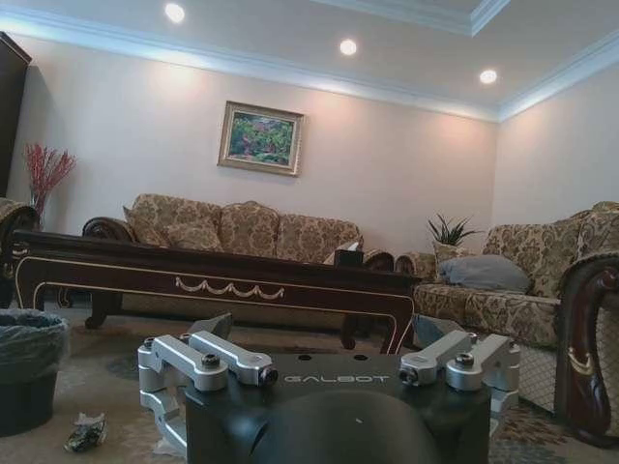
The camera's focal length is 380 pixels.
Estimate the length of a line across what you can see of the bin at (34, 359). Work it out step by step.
Real size ≈ 31.6 cm
Opposite edges: (34, 310), (34, 427)
Apparent size = 427 − 310 = 117 px
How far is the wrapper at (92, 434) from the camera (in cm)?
89.1
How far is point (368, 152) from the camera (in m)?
3.75
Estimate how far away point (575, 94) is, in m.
3.08
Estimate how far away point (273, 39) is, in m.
3.31
